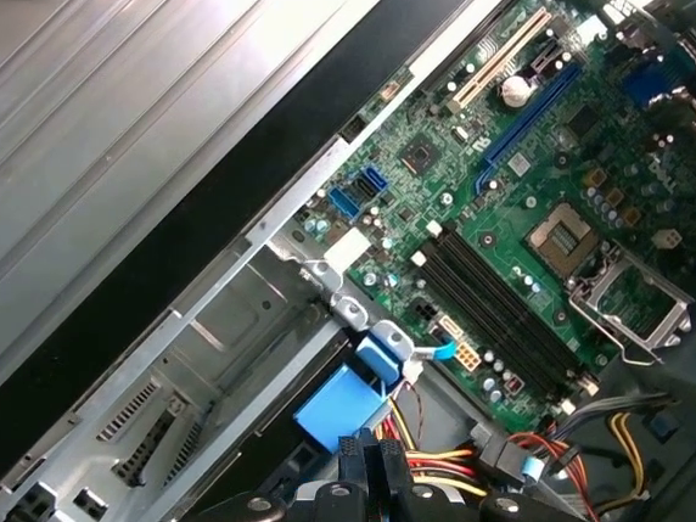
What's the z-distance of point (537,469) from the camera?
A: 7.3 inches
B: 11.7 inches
B
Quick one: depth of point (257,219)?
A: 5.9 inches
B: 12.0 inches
A
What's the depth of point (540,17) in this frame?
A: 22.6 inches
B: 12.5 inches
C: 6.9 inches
B
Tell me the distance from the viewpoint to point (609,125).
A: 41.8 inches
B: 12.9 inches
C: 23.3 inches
B
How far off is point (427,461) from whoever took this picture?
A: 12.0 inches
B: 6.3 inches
A
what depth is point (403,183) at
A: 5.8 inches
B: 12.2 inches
B
